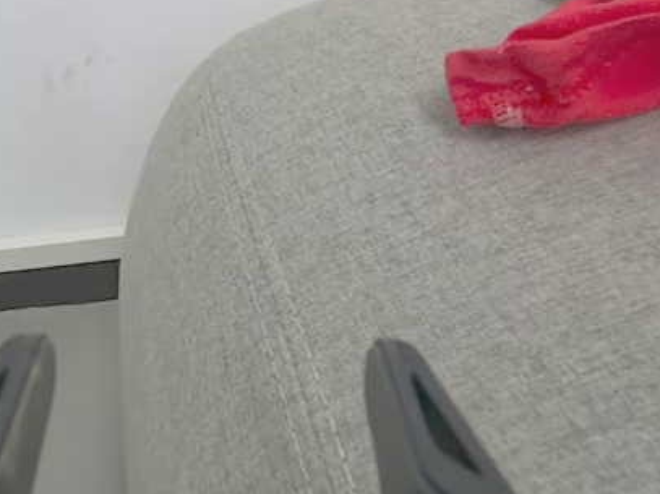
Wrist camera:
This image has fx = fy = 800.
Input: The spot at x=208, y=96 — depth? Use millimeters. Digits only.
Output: 272
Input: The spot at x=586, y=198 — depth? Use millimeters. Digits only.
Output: 179
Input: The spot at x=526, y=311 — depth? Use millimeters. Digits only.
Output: 157
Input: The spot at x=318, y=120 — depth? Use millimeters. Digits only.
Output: 228
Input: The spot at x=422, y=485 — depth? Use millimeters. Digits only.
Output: 82
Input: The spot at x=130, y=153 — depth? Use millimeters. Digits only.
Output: 586
